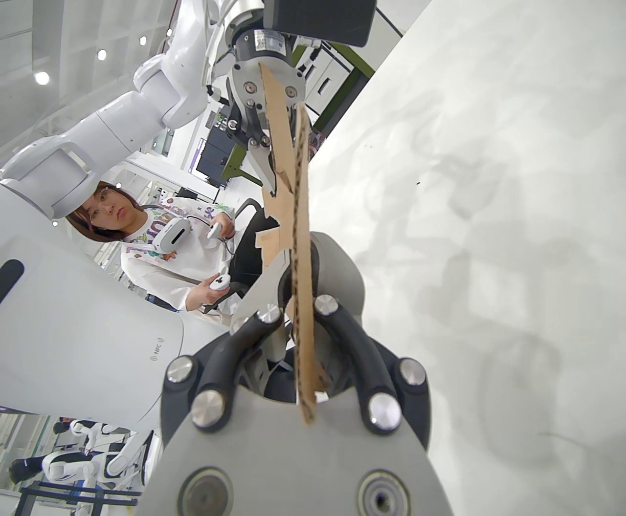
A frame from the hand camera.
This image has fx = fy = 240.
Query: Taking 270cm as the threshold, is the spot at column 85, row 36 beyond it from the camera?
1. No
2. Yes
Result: 2
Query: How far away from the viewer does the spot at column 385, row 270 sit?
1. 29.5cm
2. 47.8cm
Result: 1
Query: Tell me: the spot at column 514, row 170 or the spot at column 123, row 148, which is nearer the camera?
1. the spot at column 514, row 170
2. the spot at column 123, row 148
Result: 1
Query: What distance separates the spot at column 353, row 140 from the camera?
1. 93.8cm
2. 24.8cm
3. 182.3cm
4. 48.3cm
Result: 4
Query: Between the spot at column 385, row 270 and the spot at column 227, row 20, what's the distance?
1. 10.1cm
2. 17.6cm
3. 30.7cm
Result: 3
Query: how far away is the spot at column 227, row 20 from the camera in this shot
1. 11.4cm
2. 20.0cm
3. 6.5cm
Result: 2
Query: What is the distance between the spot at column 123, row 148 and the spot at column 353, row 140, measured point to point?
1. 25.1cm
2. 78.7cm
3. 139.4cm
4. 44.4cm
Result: 4
